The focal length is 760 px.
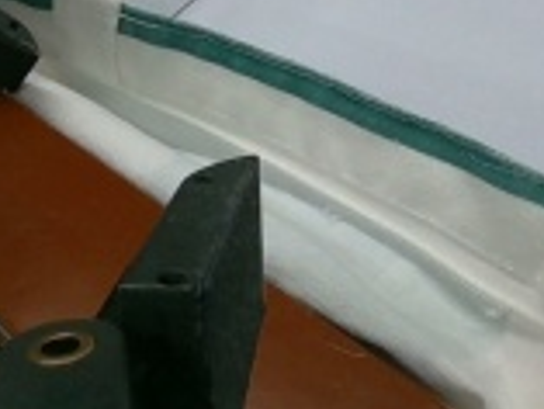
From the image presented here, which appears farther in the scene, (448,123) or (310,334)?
(448,123)

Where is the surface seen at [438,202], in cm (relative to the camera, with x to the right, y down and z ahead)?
(4.4, -0.1, 19.5)

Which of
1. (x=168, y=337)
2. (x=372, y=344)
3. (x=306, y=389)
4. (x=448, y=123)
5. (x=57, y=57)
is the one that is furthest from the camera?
(x=448, y=123)

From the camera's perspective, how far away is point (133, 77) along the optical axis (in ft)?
0.777

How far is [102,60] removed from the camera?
240 mm

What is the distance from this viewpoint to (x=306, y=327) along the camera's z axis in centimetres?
16.9

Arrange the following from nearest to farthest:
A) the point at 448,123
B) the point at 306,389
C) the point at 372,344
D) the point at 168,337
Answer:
the point at 168,337, the point at 306,389, the point at 372,344, the point at 448,123

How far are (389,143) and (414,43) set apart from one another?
14.4 centimetres

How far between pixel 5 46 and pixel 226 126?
71mm

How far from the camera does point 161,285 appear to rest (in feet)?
0.242

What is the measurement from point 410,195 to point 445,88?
4.76 inches

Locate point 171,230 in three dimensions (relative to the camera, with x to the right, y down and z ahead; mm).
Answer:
(-11, 3, 85)

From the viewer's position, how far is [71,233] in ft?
0.661

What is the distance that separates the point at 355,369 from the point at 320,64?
0.191m

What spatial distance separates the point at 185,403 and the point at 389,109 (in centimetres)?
13.8

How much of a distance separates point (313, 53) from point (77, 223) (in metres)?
0.162

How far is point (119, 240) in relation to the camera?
0.650 feet

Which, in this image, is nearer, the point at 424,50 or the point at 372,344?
the point at 372,344

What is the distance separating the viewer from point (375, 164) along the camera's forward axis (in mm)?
203

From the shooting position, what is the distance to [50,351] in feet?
0.237

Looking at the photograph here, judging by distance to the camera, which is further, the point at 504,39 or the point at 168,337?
the point at 504,39

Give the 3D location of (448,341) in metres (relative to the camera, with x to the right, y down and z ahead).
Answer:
(0.043, 0.033, 0.181)

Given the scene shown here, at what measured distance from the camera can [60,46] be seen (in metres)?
0.244
